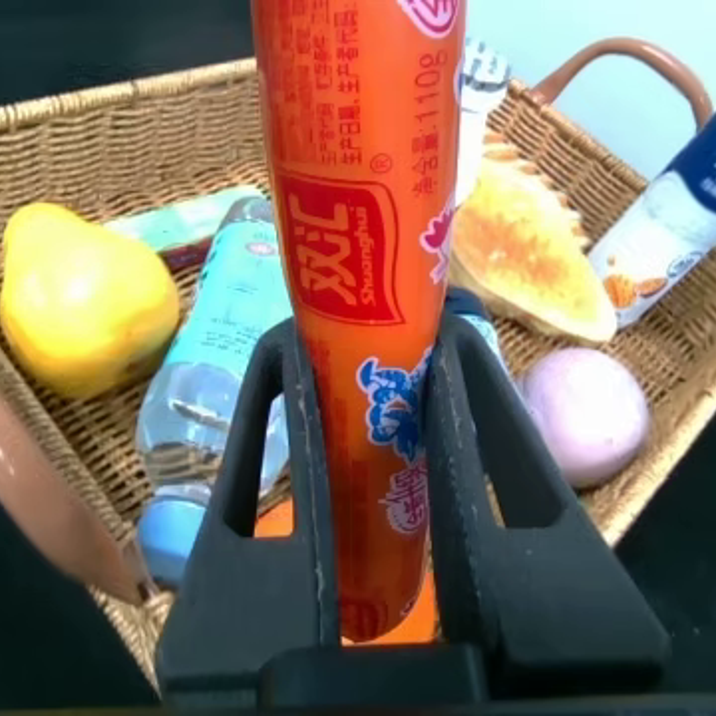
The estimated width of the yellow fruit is seven centimetres.
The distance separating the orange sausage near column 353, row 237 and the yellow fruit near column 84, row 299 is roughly sixteen centimetres.
